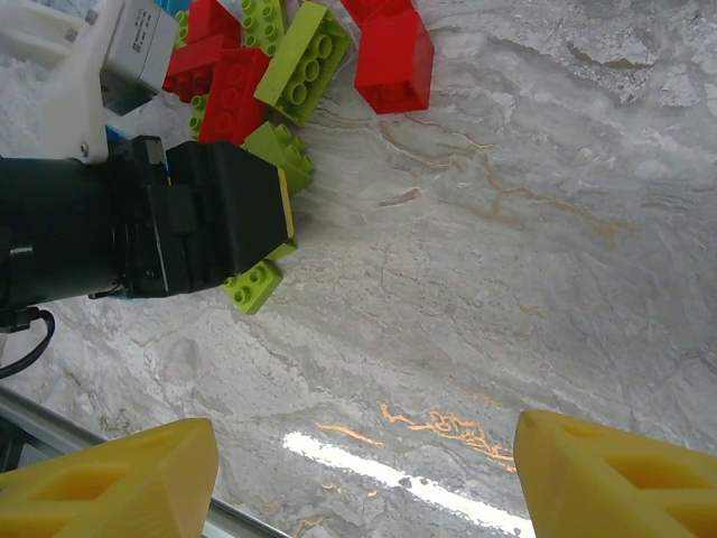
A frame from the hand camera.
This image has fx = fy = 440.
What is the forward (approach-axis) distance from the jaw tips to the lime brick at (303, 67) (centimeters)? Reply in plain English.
To be level with the lime brick at (303, 67), the gripper must still advance 21.5 cm.
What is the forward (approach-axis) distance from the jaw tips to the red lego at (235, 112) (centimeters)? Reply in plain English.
To be level with the red lego at (235, 112), the gripper must still advance 21.6 cm.
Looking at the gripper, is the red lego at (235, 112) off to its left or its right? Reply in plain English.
Relative to my fingers, the red lego at (235, 112) is on my left.
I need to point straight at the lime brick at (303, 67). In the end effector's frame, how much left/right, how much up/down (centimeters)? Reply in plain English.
The alignment correction needed for the lime brick at (303, 67) in the gripper's own frame is 3.4 cm to the left and 7.0 cm up.
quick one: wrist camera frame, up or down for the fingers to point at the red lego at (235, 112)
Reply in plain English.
In the gripper's camera frame, the direction toward the red lego at (235, 112) is up.
